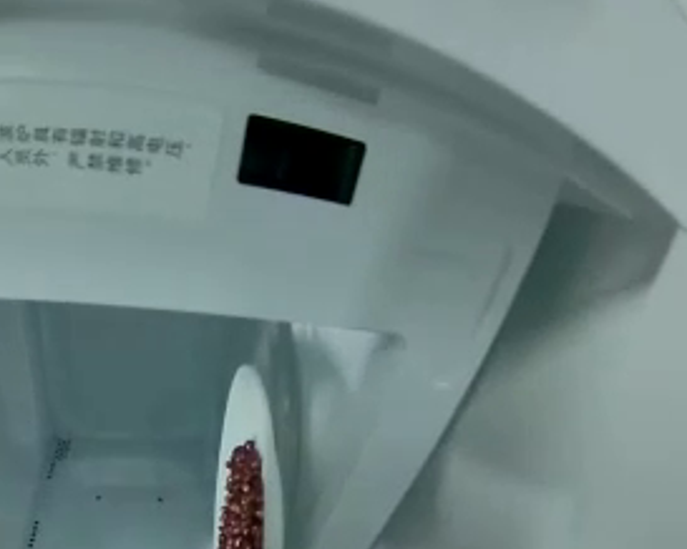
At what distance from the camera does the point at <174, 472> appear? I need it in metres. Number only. 0.33
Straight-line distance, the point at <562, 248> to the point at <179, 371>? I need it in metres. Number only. 0.31
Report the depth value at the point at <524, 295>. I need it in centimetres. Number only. 12
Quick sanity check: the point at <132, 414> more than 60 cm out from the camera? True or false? false
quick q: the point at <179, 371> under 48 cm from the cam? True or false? true
